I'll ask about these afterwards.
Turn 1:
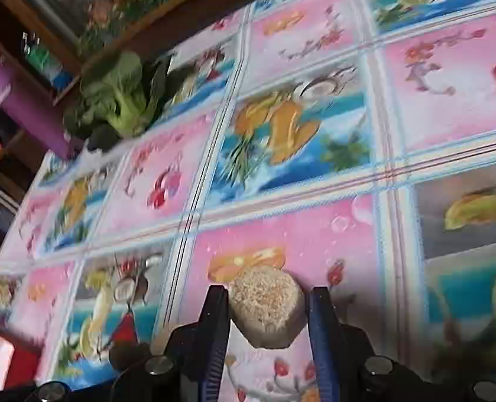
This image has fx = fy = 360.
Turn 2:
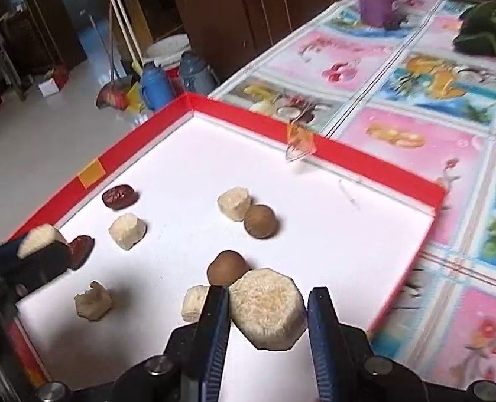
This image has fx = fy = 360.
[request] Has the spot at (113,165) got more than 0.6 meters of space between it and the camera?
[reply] No.
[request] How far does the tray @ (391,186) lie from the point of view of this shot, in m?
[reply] Close to 0.239 meters.
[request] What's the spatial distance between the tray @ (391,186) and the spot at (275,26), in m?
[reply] ~1.394 meters
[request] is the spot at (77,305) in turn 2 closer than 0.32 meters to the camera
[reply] Yes.
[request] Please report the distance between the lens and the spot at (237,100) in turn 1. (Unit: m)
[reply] The spot at (237,100) in turn 1 sits about 0.331 meters away.
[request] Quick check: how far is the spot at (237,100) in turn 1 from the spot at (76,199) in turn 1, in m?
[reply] Around 0.248 meters, point to point.
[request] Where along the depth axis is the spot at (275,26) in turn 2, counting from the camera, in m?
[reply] 1.424 meters from the camera.
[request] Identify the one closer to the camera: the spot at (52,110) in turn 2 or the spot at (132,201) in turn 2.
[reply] The spot at (132,201) in turn 2 is closer to the camera.
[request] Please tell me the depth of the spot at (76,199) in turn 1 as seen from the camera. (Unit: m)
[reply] The spot at (76,199) in turn 1 sits about 0.428 meters away.
